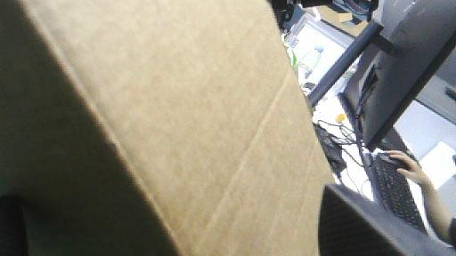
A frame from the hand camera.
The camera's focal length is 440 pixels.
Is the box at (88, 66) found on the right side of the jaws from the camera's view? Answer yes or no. No
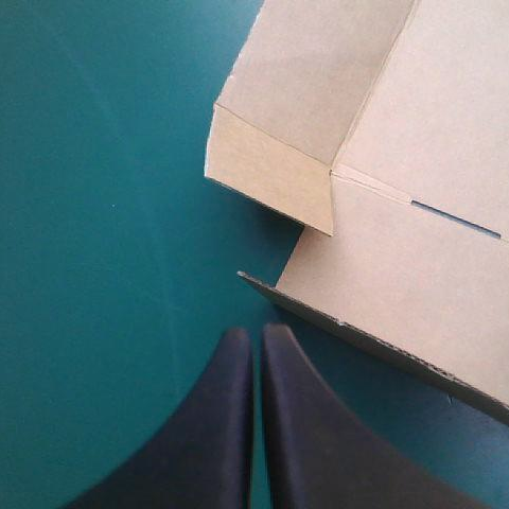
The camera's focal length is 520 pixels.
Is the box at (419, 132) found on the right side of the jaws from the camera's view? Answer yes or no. Yes
